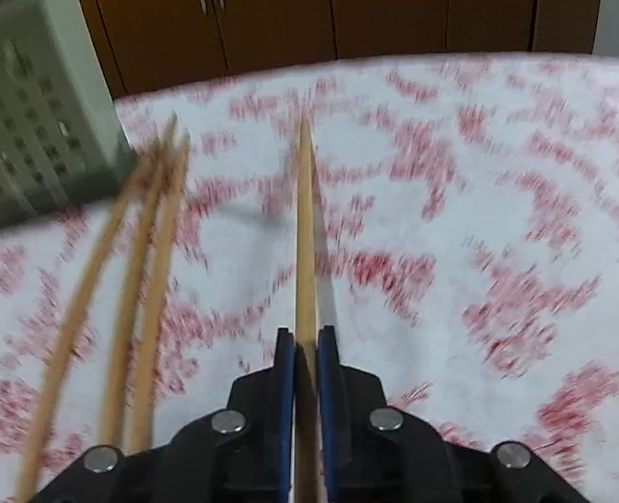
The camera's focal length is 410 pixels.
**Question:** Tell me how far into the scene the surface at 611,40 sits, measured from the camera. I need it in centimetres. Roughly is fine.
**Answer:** 118 cm

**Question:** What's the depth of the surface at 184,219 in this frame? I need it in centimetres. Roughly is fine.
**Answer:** 22 cm

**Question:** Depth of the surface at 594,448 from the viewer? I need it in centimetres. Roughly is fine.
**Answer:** 11 cm

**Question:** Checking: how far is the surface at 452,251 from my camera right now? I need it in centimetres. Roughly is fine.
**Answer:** 19 cm

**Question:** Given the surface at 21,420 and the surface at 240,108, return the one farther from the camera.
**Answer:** The surface at 240,108

